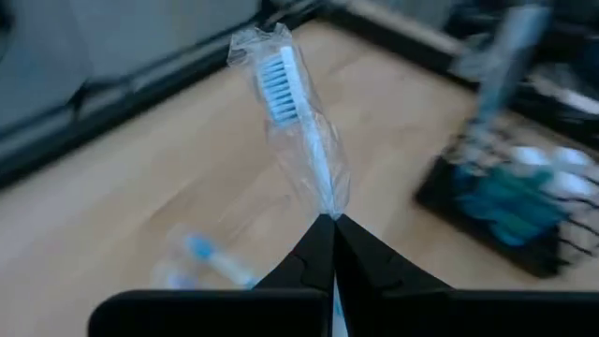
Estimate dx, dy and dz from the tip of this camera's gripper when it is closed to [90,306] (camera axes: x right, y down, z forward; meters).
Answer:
(-0.167, 0.081, 0.113)

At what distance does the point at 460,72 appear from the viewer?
0.516m

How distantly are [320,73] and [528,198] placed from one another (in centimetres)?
32.5

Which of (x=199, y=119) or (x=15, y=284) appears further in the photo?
(x=199, y=119)

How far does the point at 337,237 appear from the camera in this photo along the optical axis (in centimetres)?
8.8

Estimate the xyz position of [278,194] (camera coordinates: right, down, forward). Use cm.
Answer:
(-2.5, 2.4, 31.6)

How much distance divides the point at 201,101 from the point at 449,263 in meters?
0.340

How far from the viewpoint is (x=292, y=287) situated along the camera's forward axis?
0.191ft

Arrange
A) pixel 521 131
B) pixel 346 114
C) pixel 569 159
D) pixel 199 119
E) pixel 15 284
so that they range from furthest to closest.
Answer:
pixel 521 131, pixel 346 114, pixel 199 119, pixel 569 159, pixel 15 284

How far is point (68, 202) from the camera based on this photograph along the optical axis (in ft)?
0.889

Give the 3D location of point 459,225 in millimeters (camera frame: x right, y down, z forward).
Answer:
(169, 58, 324)

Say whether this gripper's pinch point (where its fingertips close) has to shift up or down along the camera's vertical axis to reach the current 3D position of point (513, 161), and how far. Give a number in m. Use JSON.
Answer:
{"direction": "up", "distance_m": 0.028}

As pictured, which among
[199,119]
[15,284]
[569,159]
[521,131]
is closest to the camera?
[15,284]

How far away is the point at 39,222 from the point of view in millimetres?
255

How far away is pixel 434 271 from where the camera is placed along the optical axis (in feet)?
0.952

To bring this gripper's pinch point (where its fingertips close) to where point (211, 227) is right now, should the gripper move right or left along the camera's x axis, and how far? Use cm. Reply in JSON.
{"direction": "left", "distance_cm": 9.3}

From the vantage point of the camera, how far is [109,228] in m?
0.262

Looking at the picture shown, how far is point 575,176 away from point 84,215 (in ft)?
1.396

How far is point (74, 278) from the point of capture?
232mm

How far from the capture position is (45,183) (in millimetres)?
279

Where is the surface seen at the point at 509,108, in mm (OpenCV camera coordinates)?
(347, -106, 503)

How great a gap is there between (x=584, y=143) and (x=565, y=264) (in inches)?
10.79

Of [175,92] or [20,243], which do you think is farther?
[175,92]

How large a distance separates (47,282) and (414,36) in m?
0.654

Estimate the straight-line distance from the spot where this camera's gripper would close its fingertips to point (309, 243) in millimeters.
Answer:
31

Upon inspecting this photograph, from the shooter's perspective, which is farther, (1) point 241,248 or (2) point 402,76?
(2) point 402,76

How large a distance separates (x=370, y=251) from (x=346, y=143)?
1.035ft
